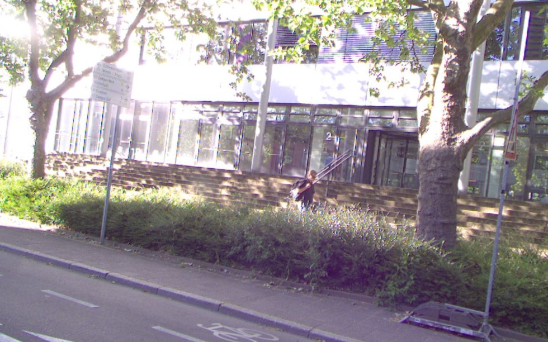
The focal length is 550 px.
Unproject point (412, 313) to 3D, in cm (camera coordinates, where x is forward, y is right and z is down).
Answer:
(794, 200, 199)

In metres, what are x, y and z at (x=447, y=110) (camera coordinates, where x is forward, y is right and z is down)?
(8.72, 2.71, -0.91)

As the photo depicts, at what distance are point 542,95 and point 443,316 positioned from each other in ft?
12.6

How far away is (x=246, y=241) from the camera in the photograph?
979 centimetres

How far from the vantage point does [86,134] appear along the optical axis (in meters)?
31.7

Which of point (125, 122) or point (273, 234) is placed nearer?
point (273, 234)

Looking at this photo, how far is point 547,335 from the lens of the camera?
7.17 meters

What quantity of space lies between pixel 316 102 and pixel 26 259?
16138 millimetres

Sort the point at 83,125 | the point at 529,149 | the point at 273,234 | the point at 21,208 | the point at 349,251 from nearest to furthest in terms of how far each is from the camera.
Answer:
the point at 349,251 → the point at 273,234 → the point at 21,208 → the point at 529,149 → the point at 83,125

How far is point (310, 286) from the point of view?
889 centimetres

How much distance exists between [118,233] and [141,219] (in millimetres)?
540

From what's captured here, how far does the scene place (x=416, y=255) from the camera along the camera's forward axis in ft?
27.1

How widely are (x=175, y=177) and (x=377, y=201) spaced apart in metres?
8.11

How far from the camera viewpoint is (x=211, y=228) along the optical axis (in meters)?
10.5

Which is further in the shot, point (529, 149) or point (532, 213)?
point (529, 149)

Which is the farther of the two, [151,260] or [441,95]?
[151,260]

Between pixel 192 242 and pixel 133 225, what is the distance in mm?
1616

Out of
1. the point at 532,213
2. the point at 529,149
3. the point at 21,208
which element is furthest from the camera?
the point at 529,149

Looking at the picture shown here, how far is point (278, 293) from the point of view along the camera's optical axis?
859cm

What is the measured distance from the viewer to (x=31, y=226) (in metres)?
12.7

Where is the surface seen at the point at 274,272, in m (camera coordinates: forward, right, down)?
(9.28, 0.02, 1.66)

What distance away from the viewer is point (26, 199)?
13049mm

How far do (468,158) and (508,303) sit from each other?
7.65 ft
